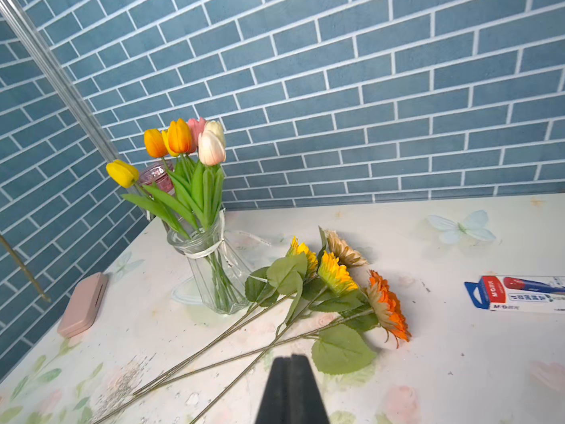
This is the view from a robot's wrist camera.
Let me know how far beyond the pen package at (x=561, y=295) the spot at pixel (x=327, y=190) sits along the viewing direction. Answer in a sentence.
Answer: The extra depth of the spot at pixel (x=327, y=190) over the pen package at (x=561, y=295) is 34 centimetres.
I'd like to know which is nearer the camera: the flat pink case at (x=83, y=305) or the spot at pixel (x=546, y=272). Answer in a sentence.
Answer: Between the flat pink case at (x=83, y=305) and the spot at pixel (x=546, y=272), the one that comes first in depth is the spot at pixel (x=546, y=272).
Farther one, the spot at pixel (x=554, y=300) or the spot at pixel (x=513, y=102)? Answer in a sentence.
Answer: Of the spot at pixel (x=554, y=300) and the spot at pixel (x=513, y=102), the more distant from the viewpoint is the spot at pixel (x=513, y=102).
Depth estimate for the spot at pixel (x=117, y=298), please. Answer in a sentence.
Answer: The range from the camera to the spot at pixel (x=117, y=298) is 67 centimetres.
